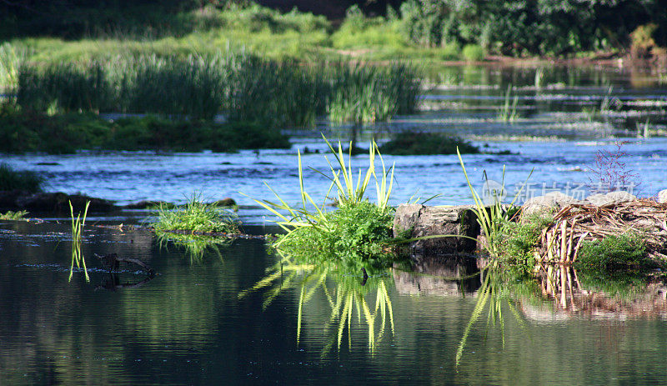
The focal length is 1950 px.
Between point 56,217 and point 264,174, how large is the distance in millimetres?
10731

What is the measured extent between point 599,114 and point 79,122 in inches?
809

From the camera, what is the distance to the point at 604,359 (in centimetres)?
1100

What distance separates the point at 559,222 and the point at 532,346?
597 centimetres

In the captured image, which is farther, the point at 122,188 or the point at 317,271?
the point at 122,188

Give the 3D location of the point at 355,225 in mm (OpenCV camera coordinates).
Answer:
(220, 324, 19375)

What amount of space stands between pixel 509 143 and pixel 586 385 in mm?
35261

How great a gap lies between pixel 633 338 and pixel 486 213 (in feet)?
19.8

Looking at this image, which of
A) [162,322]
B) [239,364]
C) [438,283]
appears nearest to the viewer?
[239,364]

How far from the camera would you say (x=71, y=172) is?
3450 cm

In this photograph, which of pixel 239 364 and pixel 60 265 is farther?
pixel 60 265

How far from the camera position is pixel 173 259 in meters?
17.9

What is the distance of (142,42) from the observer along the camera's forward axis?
76.2m

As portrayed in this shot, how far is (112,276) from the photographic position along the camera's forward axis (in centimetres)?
1616

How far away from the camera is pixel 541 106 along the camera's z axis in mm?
67250

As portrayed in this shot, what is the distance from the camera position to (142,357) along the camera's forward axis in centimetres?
1105

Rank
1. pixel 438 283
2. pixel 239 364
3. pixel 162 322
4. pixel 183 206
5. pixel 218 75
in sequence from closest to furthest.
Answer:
pixel 239 364 < pixel 162 322 < pixel 438 283 < pixel 183 206 < pixel 218 75

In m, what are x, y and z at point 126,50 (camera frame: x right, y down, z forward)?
(-7.46, -5.13, 70.12)

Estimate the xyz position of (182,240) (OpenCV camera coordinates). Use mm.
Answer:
(-1587, 498, 20422)

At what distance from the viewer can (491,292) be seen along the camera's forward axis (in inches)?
593

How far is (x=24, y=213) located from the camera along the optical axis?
2337 cm

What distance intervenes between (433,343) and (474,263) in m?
6.34

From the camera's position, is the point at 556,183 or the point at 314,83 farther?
the point at 314,83
